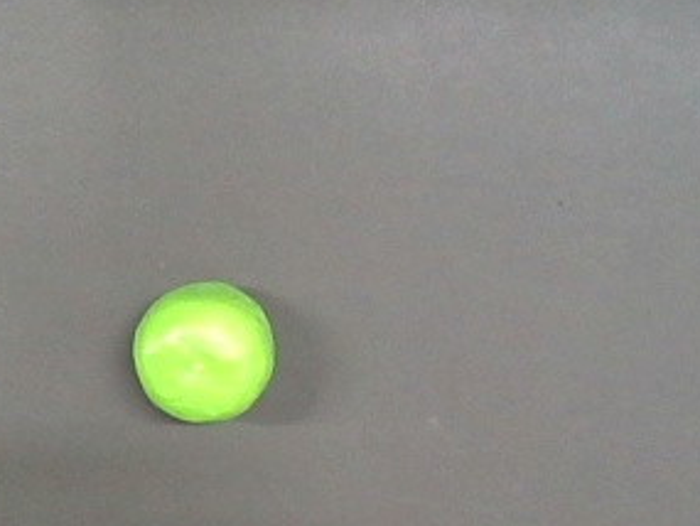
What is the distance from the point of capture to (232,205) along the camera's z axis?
556 millimetres

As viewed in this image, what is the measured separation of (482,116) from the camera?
0.560m

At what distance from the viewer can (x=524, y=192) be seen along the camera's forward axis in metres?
0.566

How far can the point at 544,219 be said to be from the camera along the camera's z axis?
0.567 m

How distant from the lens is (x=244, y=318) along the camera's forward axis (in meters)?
0.508

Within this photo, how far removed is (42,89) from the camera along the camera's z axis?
54.5cm

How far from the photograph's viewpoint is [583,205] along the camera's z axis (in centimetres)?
56.8

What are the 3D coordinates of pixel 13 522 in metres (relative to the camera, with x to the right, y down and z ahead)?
(-0.210, 0.160, 0.565)

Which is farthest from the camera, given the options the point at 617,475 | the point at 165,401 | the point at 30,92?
the point at 617,475

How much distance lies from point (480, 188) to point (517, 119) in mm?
43

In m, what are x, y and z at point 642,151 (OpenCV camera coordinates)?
(0.166, -0.062, 0.567)

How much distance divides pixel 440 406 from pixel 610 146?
0.585 feet

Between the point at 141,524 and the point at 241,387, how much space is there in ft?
0.445

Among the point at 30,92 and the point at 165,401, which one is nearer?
the point at 165,401

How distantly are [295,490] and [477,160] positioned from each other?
0.223m

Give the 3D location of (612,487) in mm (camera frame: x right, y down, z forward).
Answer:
(162, 139, 585)

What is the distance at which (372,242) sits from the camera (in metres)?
0.563

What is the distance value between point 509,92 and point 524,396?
177 mm

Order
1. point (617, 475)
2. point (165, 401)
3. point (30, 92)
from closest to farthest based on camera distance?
point (165, 401) < point (30, 92) < point (617, 475)

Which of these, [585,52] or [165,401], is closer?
[165,401]

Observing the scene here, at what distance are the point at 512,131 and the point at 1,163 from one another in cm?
29.3

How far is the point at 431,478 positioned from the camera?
578 mm
